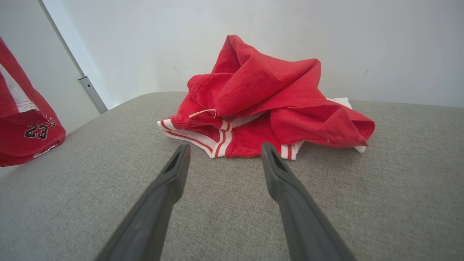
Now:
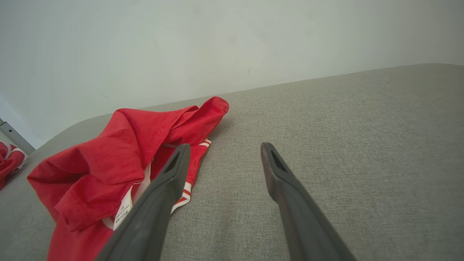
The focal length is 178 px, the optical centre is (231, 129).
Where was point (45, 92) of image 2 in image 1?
[124, 56]
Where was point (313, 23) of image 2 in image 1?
out of view
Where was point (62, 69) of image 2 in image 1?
[143, 35]
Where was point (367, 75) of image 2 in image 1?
out of view
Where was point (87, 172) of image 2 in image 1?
hidden
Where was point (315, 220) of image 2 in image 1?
on the gripper
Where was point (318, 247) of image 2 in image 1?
on the gripper
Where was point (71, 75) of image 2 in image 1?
[150, 43]
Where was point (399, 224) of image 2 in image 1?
out of view
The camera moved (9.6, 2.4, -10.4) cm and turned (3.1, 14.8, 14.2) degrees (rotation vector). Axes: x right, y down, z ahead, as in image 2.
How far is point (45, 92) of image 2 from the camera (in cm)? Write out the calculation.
Same point in image 1: (124, 56)
Lens distortion: too large to triangulate
Depth by eye ~ 70.9 cm
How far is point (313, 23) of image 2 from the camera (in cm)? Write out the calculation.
Same point in image 1: out of view, so can't triangulate
Depth by eye ~ 44.3 cm
